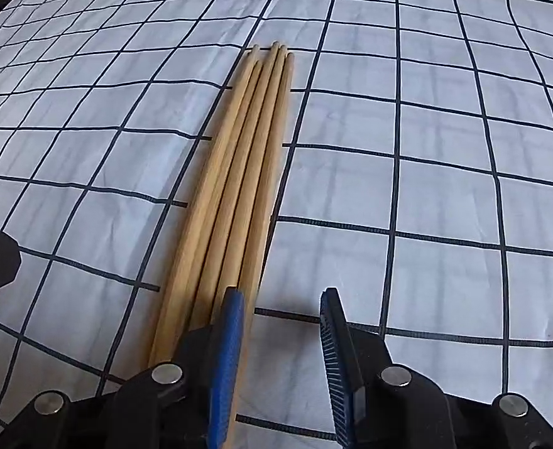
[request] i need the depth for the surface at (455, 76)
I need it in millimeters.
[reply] I'd estimate 192 millimeters.
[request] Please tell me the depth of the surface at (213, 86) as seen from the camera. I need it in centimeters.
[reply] Depth: 20.3 centimeters.
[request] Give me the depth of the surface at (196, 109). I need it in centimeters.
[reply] Estimated at 19.3 centimeters.
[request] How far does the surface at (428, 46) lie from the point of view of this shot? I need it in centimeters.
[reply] Around 20.9 centimeters.
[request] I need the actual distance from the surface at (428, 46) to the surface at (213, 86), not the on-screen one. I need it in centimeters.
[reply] About 13.4 centimeters, straight-line.
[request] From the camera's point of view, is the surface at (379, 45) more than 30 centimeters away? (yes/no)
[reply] no
